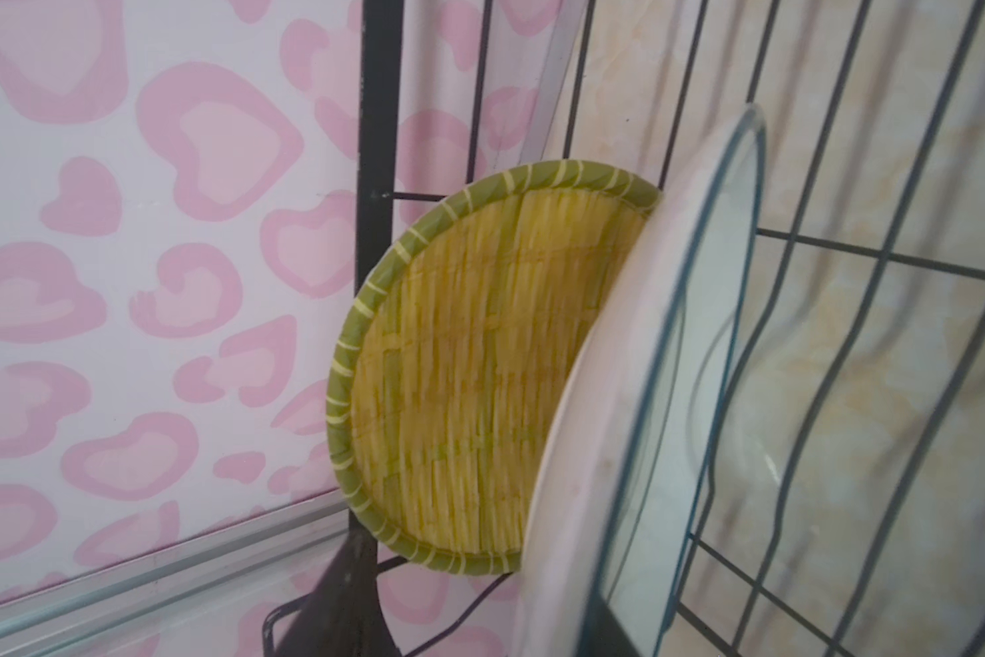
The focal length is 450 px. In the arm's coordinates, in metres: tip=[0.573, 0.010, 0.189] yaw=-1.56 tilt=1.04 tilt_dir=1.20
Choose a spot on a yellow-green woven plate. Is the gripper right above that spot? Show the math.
Yellow-green woven plate: pixel (471, 372)
Going straight down, the gripper lands at: (794, 396)
Gap right in the image ≈ -0.071 m
Gap up in the image ≈ 0.011 m
Image right, in the arm's axes = (cos(yaw), sin(yaw)) = (cos(-1.56), sin(-1.56)) = (0.011, -1.000)
Image up, in the arm's axes = (-sin(yaw), cos(yaw)) = (1.000, 0.011)
Move = gap right × image right + gap up × image up = -0.071 × (0.011, -1.000) + 0.011 × (1.000, 0.011) = (0.010, 0.071) m
Target = tip + move = (0.573, 0.010) + (0.010, 0.071) = (0.583, 0.081) m
Distance to move = √(0.010² + 0.071²) = 0.072 m
Lined up (within 0.02 m)? 0.072 ≥ 0.02, so no
